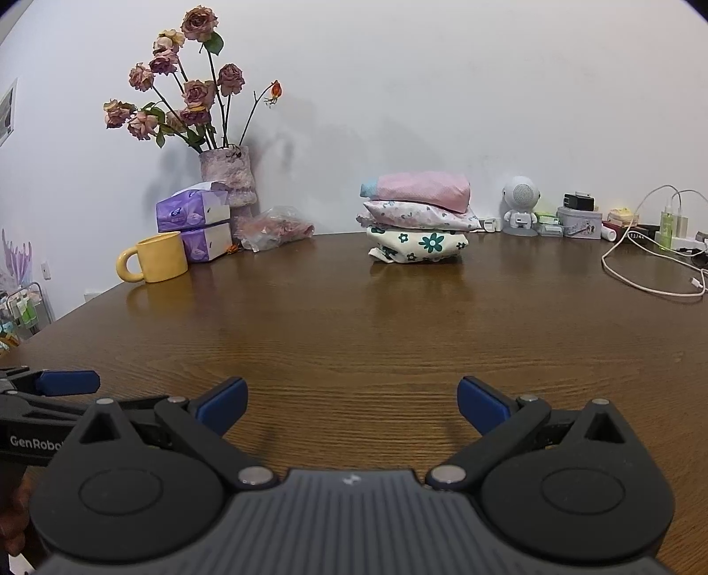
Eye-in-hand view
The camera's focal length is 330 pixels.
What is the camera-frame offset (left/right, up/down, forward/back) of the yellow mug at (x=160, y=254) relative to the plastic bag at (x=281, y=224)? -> 7.6 inches to the left, 3.1 inches down, 6.3 inches back
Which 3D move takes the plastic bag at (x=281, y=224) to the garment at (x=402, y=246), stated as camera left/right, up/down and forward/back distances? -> 8.8 inches to the right, 3.3 inches down, 8.1 inches back
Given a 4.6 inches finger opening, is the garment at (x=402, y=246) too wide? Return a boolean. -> false
